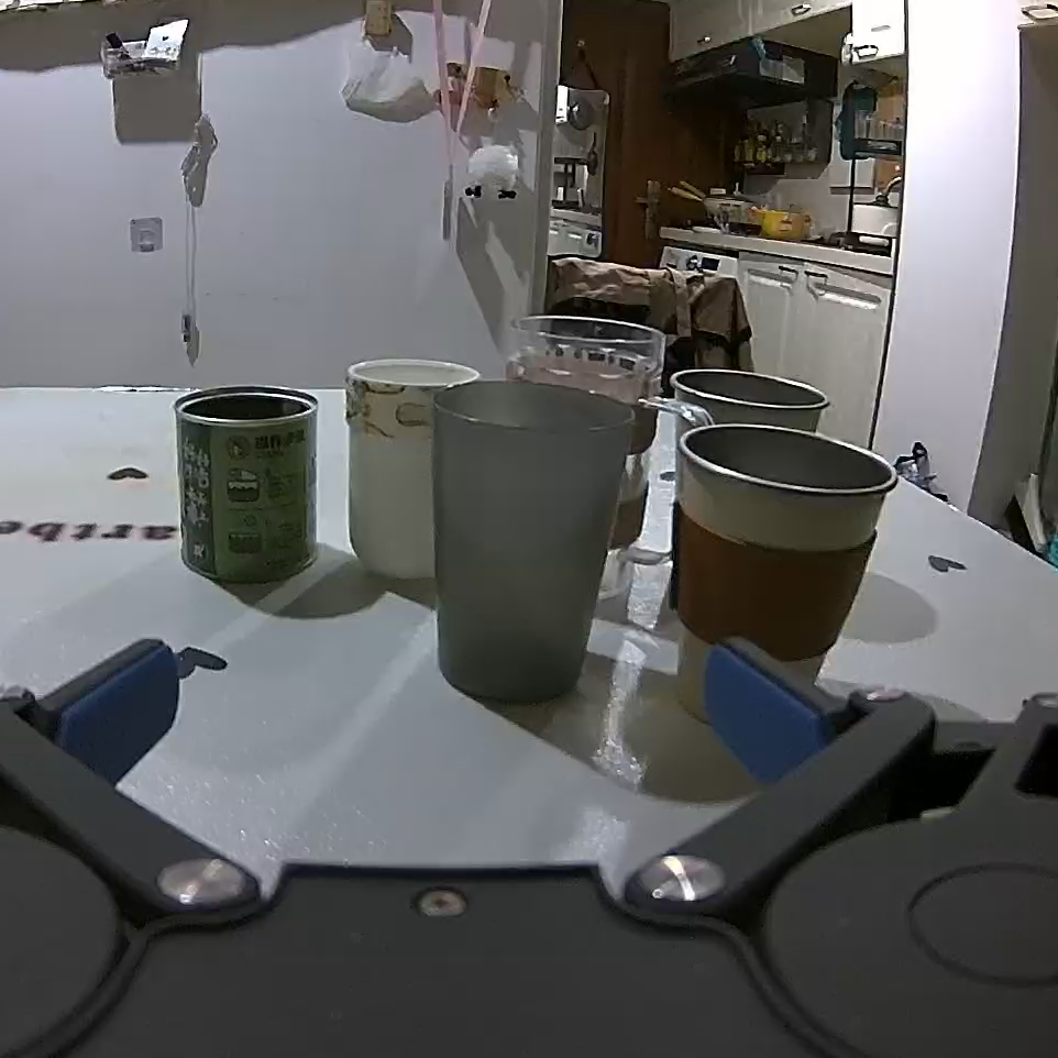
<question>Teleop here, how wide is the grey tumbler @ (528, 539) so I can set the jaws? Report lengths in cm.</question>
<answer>6.3 cm</answer>
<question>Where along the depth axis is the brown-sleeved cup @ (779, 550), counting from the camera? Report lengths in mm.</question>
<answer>254 mm</answer>
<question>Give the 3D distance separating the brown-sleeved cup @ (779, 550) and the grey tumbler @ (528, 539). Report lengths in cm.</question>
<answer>8.5 cm</answer>
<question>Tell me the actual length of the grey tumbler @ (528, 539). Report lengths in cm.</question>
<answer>12.6 cm</answer>
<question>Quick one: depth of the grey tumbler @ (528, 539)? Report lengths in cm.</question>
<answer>27.9 cm</answer>
